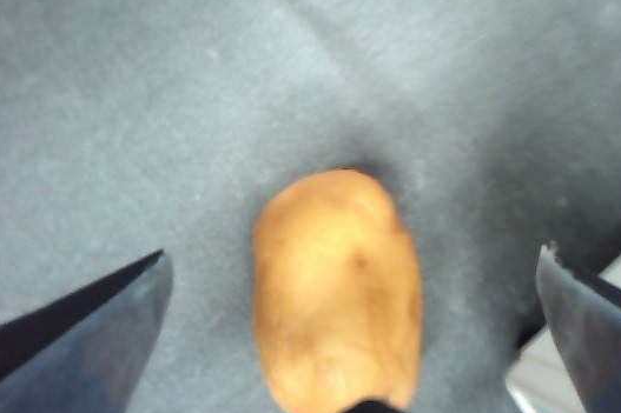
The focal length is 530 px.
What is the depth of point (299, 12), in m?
0.234
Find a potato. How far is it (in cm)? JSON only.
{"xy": [337, 310], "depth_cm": 16.2}
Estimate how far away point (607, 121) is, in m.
0.277
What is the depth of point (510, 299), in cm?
24.7
